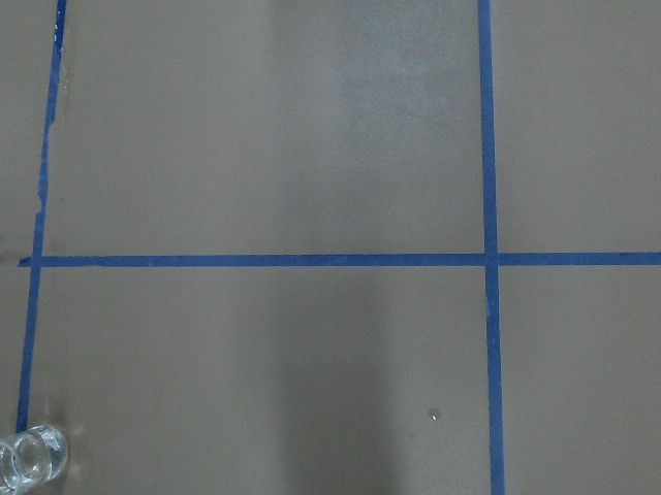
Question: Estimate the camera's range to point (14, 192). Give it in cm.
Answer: Depth: 44.8 cm.

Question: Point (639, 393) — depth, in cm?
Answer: Estimated at 35.5 cm.

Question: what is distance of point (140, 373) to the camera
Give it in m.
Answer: 0.410 m, roughly.

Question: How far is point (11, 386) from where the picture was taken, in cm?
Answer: Depth: 42.6 cm.

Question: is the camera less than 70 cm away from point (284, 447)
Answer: Yes.

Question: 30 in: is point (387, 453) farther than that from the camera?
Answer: No.

